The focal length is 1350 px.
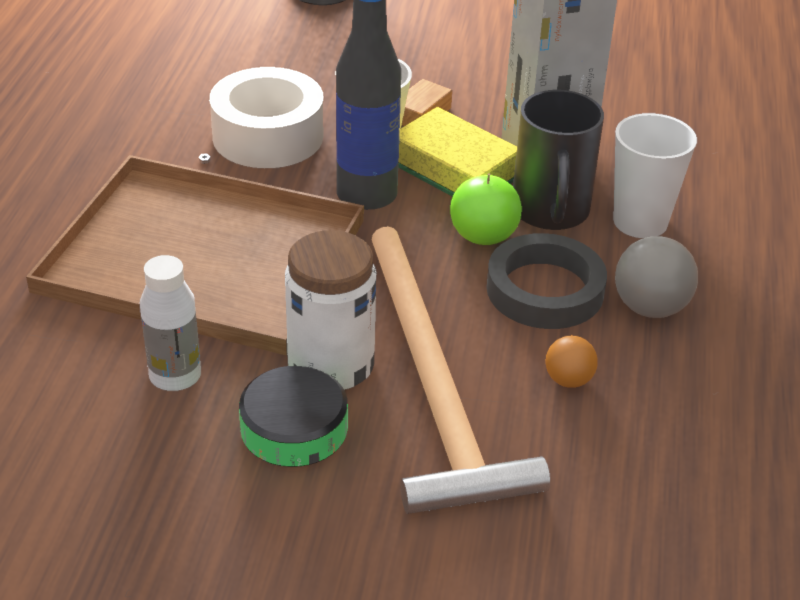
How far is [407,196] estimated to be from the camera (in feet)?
4.337

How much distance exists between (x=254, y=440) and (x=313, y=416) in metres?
0.049

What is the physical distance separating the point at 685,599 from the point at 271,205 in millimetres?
560

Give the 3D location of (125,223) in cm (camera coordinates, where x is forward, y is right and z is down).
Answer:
(127.1, -25.9, -7.2)

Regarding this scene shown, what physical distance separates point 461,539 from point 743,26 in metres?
0.864

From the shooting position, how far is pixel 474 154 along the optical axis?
1318mm

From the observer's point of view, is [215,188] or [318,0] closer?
[215,188]

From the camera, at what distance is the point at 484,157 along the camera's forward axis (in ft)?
4.312

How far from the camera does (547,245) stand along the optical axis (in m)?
1.233

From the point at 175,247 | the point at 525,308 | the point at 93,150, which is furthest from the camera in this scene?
the point at 93,150

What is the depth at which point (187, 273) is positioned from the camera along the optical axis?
3.995 ft

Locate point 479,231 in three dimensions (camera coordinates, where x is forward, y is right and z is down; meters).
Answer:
(1.233, 0.073, -0.063)

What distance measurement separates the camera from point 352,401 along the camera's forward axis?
1.104 metres

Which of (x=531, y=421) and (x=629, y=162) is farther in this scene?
(x=629, y=162)

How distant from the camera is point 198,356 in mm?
1107

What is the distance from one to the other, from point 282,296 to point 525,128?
27.2cm

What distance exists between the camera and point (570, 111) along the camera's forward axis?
4.216 feet

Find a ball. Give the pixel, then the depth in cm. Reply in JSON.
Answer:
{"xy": [571, 361], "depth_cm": 109.5}

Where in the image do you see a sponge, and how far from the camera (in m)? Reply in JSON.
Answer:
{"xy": [453, 151], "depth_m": 1.321}
